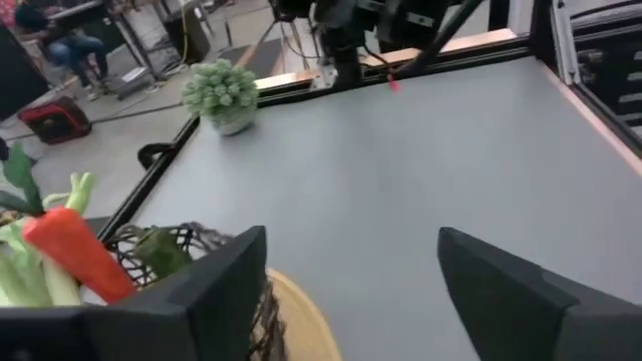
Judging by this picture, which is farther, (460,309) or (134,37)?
(134,37)

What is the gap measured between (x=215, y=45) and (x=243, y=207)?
13.868ft

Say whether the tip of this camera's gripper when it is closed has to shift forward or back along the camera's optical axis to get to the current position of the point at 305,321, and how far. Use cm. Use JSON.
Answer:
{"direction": "forward", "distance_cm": 21.3}

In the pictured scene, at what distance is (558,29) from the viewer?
523 millimetres

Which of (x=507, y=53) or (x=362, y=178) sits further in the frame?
(x=507, y=53)

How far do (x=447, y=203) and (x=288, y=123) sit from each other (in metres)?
0.359

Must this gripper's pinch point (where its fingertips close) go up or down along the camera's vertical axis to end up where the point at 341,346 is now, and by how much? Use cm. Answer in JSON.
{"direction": "down", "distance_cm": 13.0}

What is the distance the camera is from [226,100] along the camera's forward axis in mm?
583

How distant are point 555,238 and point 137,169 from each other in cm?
259.3

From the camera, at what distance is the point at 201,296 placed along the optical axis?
2.43 inches

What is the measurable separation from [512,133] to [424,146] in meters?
0.119

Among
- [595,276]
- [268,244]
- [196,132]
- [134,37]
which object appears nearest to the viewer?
[595,276]

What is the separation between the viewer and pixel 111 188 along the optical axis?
228.0 cm

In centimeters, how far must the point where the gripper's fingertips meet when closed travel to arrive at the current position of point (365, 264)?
25.9

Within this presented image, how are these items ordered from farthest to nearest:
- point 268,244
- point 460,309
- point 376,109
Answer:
point 376,109
point 268,244
point 460,309

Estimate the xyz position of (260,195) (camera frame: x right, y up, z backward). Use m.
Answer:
(-0.097, -0.018, -0.497)

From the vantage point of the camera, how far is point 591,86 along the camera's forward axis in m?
0.601

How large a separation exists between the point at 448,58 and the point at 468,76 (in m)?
0.071

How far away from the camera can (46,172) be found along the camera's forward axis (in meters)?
2.727

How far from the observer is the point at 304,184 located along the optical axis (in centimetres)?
48.8

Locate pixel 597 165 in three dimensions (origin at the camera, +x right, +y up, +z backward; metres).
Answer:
(0.320, 0.021, -0.377)

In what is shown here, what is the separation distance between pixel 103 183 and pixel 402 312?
2658 millimetres

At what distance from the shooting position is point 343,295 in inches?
13.21

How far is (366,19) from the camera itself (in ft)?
1.216

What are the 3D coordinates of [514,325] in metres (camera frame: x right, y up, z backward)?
(0.041, -0.031, -0.070)

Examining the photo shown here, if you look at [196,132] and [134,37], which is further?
[134,37]

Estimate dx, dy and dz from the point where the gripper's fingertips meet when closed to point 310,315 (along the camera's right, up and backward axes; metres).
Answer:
(-0.024, -0.113, -0.215)
